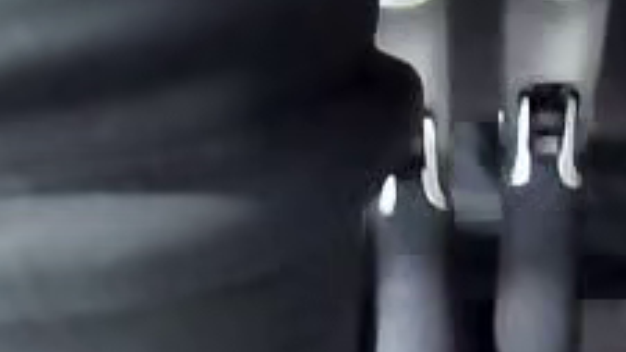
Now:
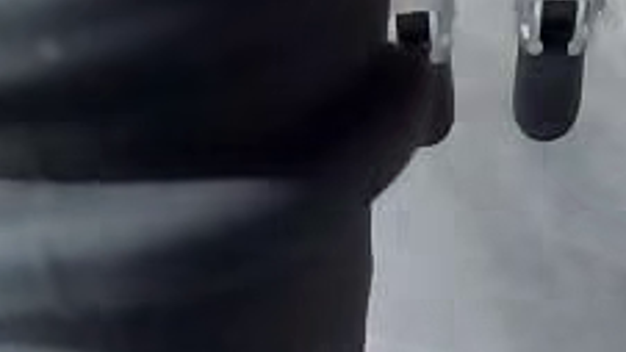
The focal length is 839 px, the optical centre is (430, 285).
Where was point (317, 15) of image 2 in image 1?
on the gripper
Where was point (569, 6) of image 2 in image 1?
moved
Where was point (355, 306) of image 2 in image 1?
on the gripper
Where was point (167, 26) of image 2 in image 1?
on the gripper
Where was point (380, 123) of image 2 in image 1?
on the gripper
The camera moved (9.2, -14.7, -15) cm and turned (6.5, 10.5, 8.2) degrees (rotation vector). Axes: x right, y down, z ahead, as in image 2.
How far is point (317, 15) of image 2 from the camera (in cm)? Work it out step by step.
Match in image 1: it moves with the camera, so can't triangulate
Estimated depth ≈ 5.2 cm
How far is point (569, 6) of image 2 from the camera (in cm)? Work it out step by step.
Match in image 1: it moved, so can't triangulate
Estimated depth ≈ 16.2 cm
